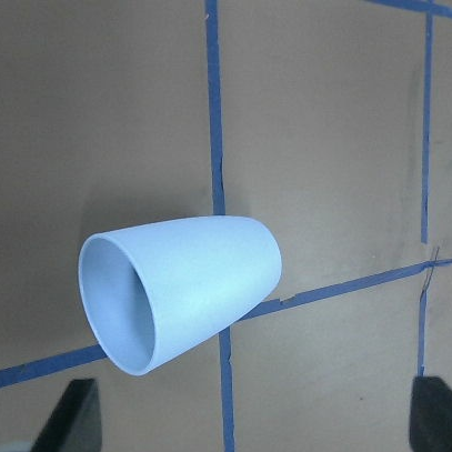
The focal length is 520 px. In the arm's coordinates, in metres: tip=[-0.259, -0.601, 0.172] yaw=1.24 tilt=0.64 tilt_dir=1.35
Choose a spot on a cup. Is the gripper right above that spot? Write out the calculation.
Cup: pixel (167, 283)
Going straight down, the gripper lands at: (58, 298)
Error right in the image ≈ 0.032 m
Error up in the image ≈ 0.015 m
Image right, in the arm's axes = (cos(yaw), sin(yaw)) = (cos(1.24), sin(1.24)) = (0.325, 0.946)
Image up, in the arm's axes = (-sin(yaw), cos(yaw)) = (-0.946, 0.325)
Move = error right × image right + error up × image up = 0.032 × (0.325, 0.946) + 0.015 × (-0.946, 0.325) = (-0.004, 0.035) m
Target = tip + move = (-0.259, -0.601) + (-0.004, 0.035) = (-0.263, -0.566) m
Distance to move = √((-0.004)² + 0.035²) = 0.035 m
Lined up (within 0.02 m)? 0.035 ≥ 0.02, so no
